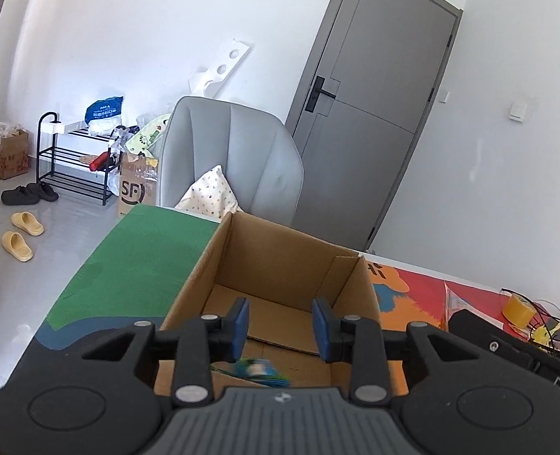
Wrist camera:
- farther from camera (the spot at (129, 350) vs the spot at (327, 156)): spot at (327, 156)
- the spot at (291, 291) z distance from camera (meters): 0.35
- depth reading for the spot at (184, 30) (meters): 1.50
